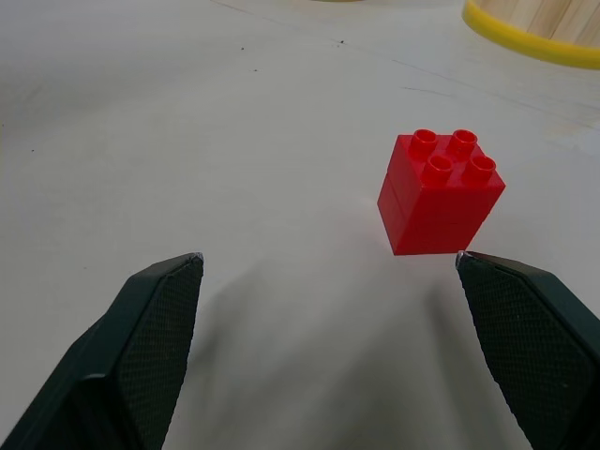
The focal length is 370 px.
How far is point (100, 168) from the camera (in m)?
0.161
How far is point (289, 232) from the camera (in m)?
0.141
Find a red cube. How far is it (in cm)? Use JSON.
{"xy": [440, 192], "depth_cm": 11.3}
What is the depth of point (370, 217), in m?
0.148
